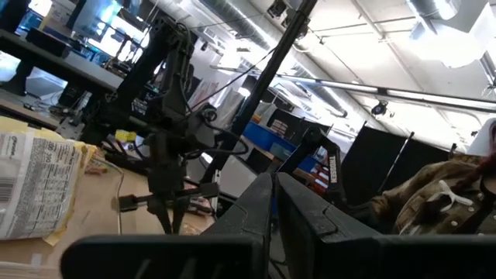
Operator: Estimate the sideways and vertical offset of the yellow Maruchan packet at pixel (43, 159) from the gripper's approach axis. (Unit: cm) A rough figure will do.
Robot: left 27 centimetres and down 7 centimetres
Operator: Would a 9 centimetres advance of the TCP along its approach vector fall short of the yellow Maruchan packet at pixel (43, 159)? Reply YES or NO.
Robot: YES
